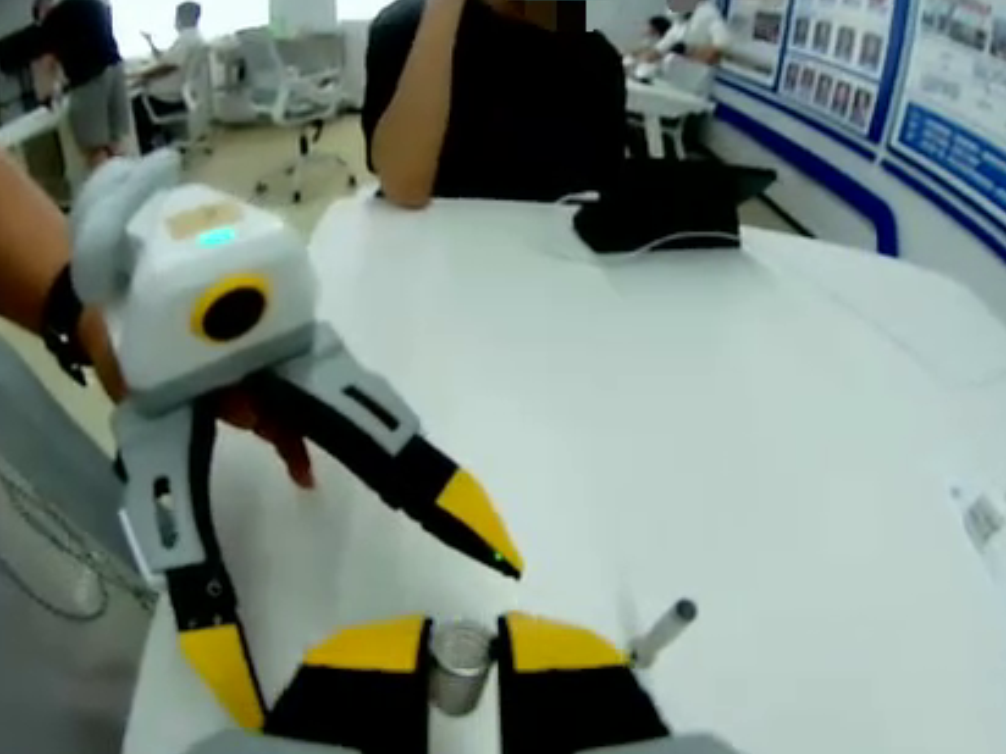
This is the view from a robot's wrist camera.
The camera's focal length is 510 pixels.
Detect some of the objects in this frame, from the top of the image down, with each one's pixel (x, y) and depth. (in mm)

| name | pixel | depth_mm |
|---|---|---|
| white office chair | [277, 91] | 2152 |
| white office chair | [194, 120] | 3182 |

